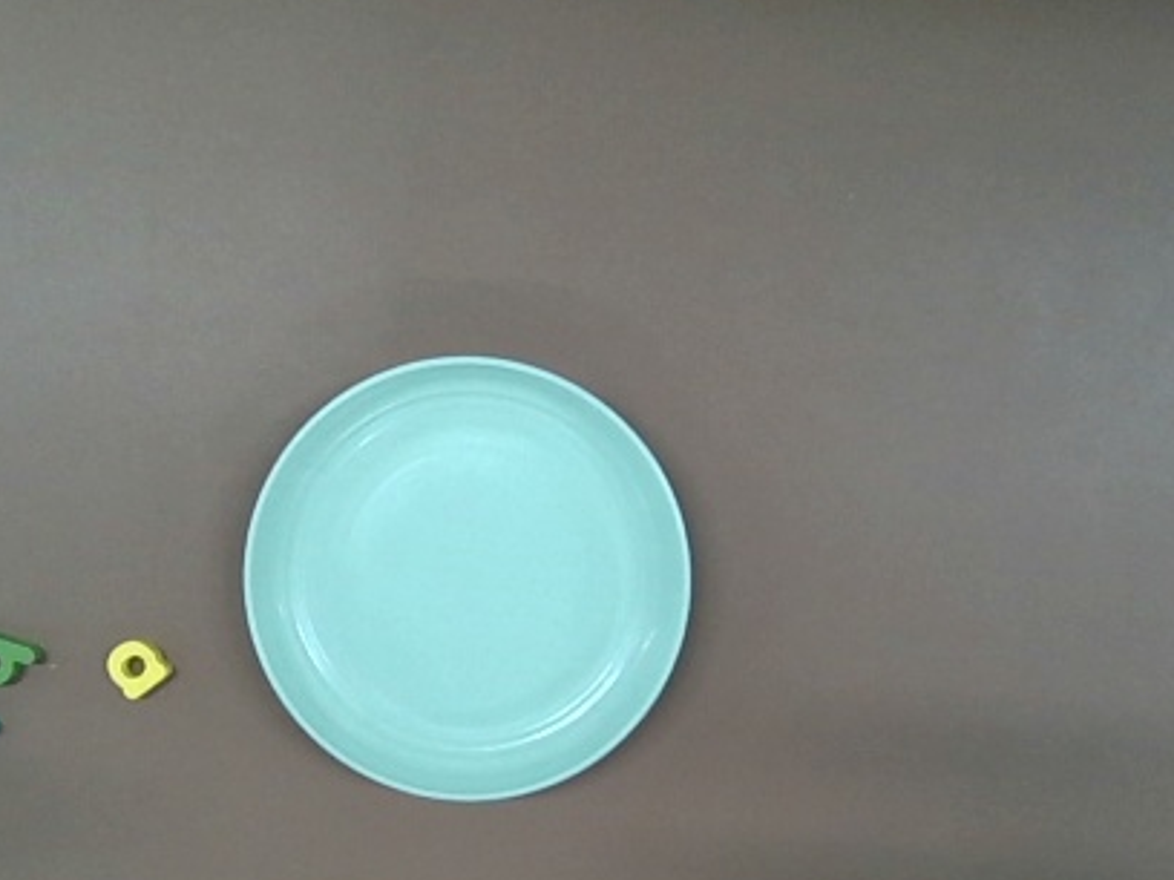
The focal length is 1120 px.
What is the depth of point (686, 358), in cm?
49.8
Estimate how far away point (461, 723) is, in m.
0.521
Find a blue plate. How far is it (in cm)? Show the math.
Position in the image: (473, 573)
Opposite edges: (246, 578), (689, 578)
Size in the image = 689 - 246 = 443 px
Real size ≈ 19.6 cm
Depth = focal length * real size / size in the image = 1120 * 19.6 / 443 = 49.6 cm
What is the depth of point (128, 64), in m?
0.491
